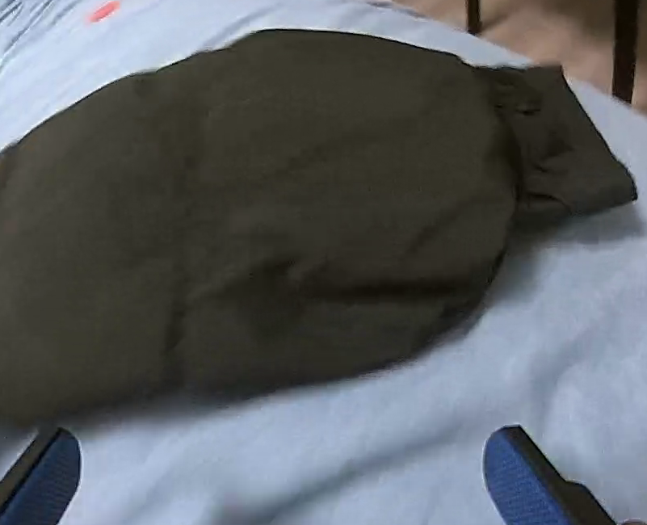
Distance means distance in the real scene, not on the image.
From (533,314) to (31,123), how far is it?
16.29 inches

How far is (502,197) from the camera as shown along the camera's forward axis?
0.151 meters

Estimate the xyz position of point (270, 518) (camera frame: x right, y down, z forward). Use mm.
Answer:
(-15, 79, 138)

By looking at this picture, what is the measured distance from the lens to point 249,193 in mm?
170

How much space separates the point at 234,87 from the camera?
0.192 meters

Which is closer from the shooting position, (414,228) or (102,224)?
(414,228)

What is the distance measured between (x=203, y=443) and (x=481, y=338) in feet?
0.316

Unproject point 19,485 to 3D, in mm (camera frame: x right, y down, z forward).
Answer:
(-57, 42, 74)

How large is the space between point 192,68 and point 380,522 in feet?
0.647

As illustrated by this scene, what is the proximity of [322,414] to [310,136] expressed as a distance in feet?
0.311

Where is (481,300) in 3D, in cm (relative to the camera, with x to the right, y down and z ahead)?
(5.2, 1.2, 15.8)

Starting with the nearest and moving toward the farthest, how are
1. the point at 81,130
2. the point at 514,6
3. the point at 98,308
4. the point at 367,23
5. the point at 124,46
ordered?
the point at 98,308
the point at 81,130
the point at 367,23
the point at 124,46
the point at 514,6

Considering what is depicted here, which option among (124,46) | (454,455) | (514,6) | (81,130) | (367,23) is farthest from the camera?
(514,6)

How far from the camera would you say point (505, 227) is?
148 mm

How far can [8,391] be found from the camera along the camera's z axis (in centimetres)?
16.8

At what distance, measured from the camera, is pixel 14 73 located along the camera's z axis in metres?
0.486

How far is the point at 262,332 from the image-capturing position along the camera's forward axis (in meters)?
0.154

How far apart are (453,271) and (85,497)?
6.08 inches

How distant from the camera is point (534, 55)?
917 millimetres

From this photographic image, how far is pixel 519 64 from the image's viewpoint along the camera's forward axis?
23.9 cm

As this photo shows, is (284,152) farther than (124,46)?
No

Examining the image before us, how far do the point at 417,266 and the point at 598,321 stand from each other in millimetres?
64
